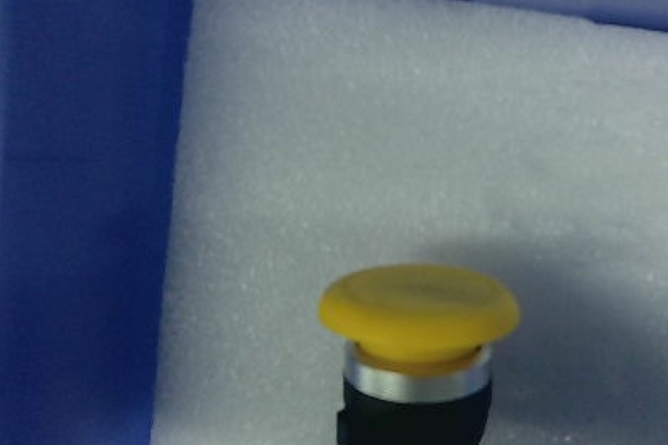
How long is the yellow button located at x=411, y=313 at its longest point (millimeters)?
roughly 38mm
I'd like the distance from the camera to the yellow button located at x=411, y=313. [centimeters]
roughly 13.7cm
